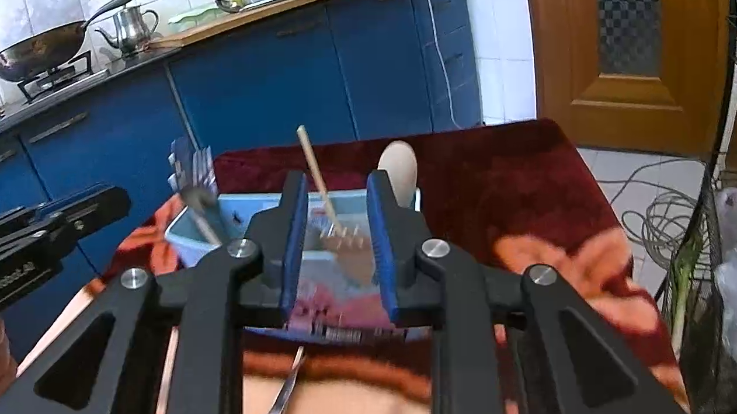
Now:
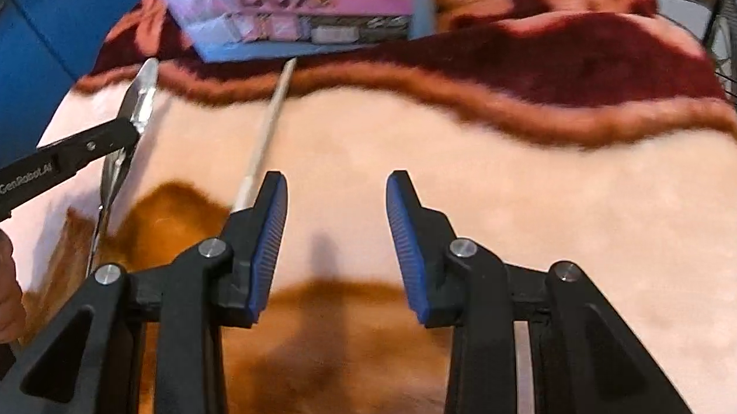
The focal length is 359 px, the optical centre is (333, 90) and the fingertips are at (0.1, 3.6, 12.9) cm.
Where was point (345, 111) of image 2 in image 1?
[350, 402]
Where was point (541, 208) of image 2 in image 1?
out of view
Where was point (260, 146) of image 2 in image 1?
out of view
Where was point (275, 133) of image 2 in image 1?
[290, 410]
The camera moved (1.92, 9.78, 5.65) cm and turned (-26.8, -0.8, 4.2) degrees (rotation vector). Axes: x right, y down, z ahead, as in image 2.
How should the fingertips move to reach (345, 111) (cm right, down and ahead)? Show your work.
In image 1: (350, 402)
Lens distortion: too large to triangulate
Depth ≈ 19.3 cm
Right of the camera = (x − centre x) × depth / focal length = (345 − 333) × 19.3 / 359 = 0.6 cm
Down from the camera = (y − centre y) × depth / focal length = (111 − 90) × 19.3 / 359 = 1.1 cm
From the fingertips = (right, down, depth) − fingertips = (0.6, 1.1, 19.3) − (0.1, 3.6, 12.9) = (0.5, -2.5, 6.4) cm
Would the fingertips close on that exact spot? no
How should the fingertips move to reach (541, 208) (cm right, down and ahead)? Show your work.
In image 1: out of view, so can't triangulate
Depth ≈ 12.4 cm
Right of the camera ≈ 8.5 cm
Down from the camera ≈ 4.9 cm
From the fingertips = (right, down, depth) − fingertips = (8.5, 4.9, 12.4) − (0.1, 3.6, 12.9) = (8.4, 1.3, -0.5) cm
Would the fingertips close on that exact spot? no
